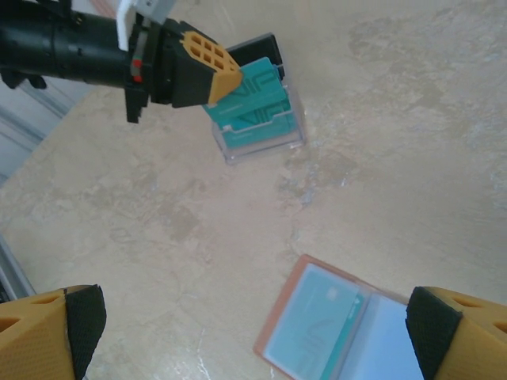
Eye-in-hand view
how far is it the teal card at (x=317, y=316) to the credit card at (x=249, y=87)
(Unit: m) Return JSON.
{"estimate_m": 0.246}
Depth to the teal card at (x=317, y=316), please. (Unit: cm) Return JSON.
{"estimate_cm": 28.3}
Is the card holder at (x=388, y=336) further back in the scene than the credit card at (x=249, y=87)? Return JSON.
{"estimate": false}
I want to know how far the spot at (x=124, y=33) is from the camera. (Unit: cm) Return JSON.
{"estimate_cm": 23.4}
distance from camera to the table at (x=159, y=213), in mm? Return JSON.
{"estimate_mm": 419}
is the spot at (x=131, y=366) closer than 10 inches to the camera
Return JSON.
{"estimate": false}
